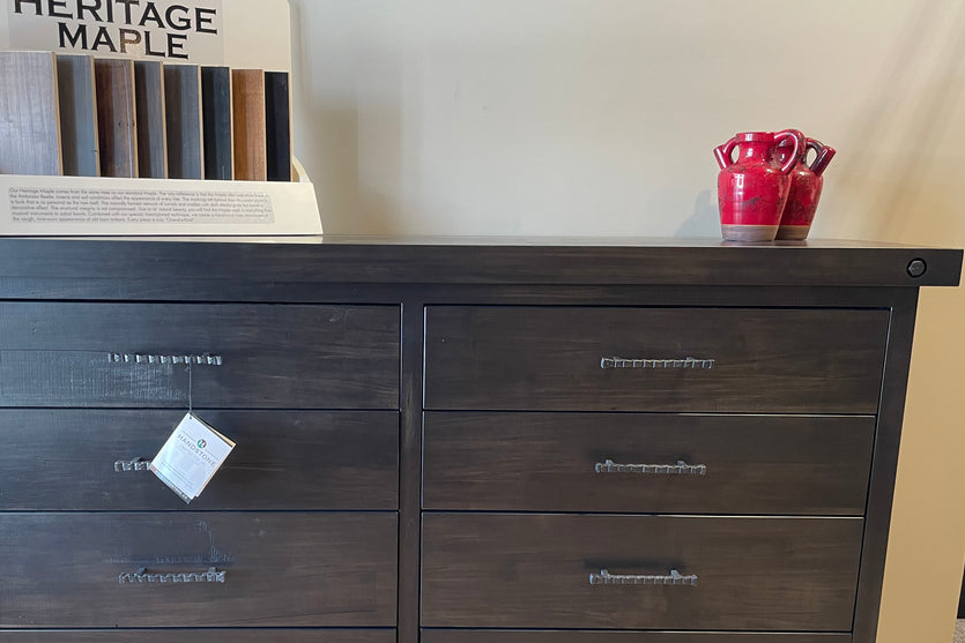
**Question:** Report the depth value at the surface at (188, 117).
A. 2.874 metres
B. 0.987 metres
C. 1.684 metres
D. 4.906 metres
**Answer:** C

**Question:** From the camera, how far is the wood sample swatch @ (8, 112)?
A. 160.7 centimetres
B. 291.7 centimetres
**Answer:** A

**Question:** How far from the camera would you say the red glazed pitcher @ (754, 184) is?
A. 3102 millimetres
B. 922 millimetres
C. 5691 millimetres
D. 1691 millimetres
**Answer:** D

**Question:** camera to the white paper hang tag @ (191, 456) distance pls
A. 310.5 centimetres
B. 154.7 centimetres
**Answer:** B

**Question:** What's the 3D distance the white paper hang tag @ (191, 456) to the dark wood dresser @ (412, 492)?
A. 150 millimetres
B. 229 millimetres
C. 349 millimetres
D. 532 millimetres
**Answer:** C

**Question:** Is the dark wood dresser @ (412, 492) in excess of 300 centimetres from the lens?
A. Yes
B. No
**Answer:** B

